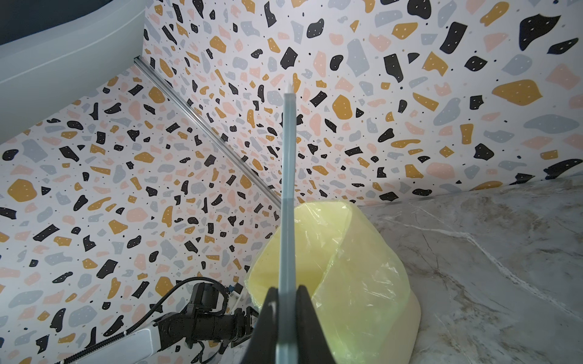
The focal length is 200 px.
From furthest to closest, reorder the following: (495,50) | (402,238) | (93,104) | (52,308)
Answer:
(93,104)
(52,308)
(402,238)
(495,50)

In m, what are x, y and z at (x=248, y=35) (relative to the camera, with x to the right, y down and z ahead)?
(-0.101, -0.365, 0.547)

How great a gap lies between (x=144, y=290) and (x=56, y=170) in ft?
1.540

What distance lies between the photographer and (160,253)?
0.768 m

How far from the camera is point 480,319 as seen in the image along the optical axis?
33.7 cm

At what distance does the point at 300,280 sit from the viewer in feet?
1.513

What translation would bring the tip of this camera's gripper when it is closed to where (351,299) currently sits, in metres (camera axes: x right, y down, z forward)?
(0.086, 0.096, 0.175)

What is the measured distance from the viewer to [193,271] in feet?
2.660

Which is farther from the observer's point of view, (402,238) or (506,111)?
(402,238)

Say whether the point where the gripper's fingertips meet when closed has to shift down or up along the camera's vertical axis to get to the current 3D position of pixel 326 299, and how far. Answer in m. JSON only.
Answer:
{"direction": "down", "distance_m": 0.091}

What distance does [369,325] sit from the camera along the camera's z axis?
0.259 m

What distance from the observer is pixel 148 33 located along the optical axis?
722 millimetres

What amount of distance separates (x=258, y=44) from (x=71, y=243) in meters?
0.818

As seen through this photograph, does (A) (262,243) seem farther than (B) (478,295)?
Yes

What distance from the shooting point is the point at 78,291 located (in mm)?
636

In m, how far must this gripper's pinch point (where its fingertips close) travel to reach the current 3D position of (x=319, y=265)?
0.410

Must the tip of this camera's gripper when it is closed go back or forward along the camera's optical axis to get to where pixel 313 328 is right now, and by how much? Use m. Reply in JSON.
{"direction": "back", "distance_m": 0.027}

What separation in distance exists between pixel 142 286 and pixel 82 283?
0.536ft

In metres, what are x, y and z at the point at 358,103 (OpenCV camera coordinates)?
(0.183, -0.183, 0.522)

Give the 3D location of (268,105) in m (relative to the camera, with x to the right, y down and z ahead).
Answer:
(-0.060, -0.232, 0.674)

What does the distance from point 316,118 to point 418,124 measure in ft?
0.864

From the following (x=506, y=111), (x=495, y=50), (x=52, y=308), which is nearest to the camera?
(x=495, y=50)

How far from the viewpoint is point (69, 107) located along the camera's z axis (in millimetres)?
707

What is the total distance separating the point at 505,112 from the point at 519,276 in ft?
0.904

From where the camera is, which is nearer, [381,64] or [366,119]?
[381,64]

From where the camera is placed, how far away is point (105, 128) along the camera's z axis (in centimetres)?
74.8

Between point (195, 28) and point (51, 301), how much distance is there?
874mm
